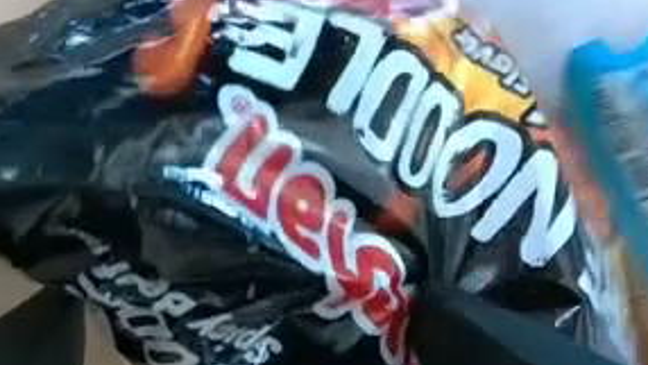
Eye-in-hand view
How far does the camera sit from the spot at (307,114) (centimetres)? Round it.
Approximately 10 centimetres.
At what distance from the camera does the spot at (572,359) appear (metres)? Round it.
Somewhere near 0.08 metres.
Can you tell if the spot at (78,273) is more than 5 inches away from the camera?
No
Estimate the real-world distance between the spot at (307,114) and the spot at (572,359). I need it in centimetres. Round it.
Estimated: 4 centimetres.
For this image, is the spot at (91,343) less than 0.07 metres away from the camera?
No
